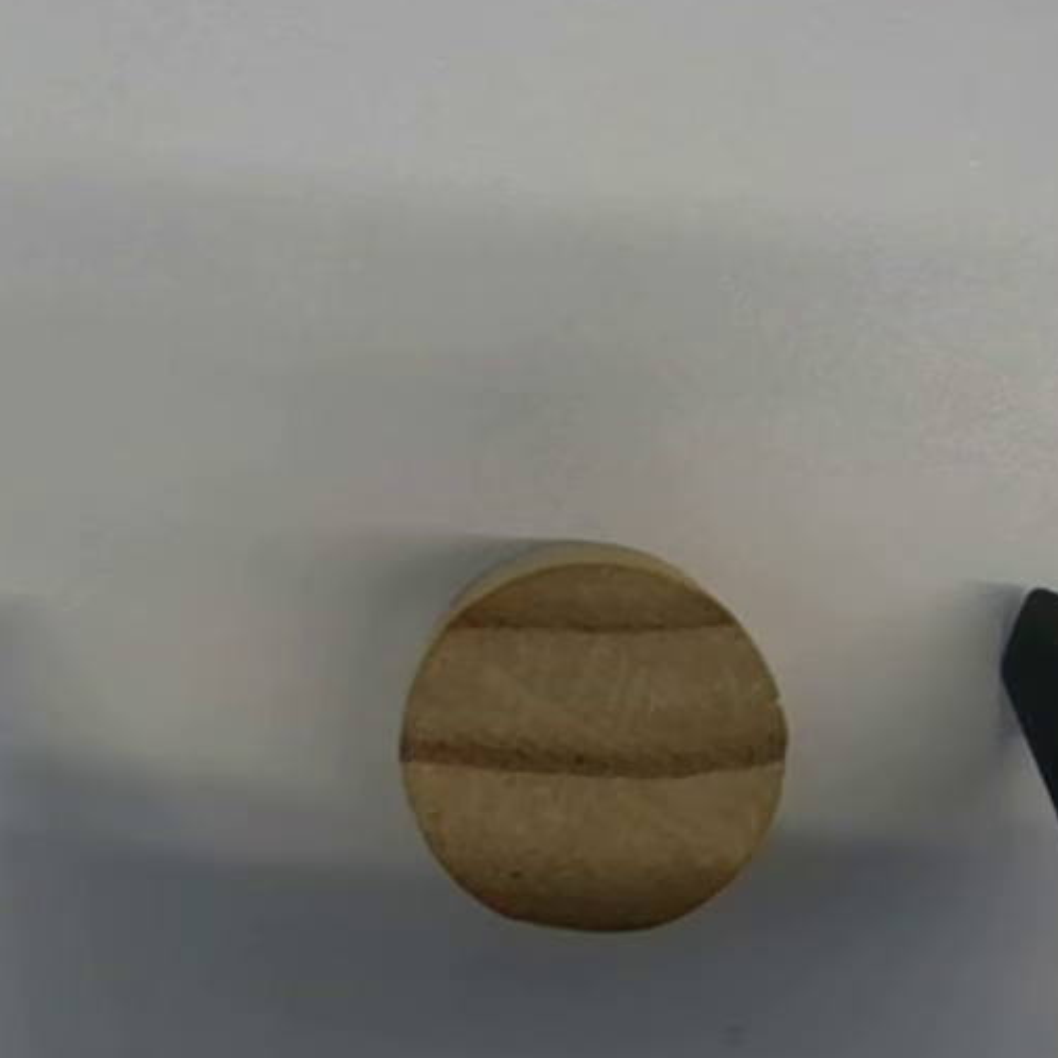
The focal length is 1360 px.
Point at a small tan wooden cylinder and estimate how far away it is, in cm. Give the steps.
Location: (593, 737)
Opposite edges: (401, 720), (785, 755)
Span in pixels = √((785 − 401)² + (755 − 720)²) = 386 px
Physical span ≈ 3.1 cm
Distance = focal length × physical span ÷ span in pixels = 1360 × 3.1 ÷ 386 = 10.9 cm
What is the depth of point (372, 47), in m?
0.121
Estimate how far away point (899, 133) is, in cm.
11.7
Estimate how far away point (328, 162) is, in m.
0.124
